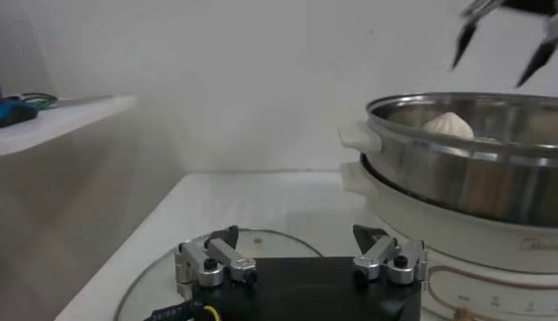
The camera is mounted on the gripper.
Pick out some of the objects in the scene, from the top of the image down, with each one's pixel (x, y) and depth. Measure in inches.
- blue black object: [15, 109]; 15.6 in
- white shelf: [71, 115]; 17.7 in
- white electric cooker: [491, 269]; 10.9 in

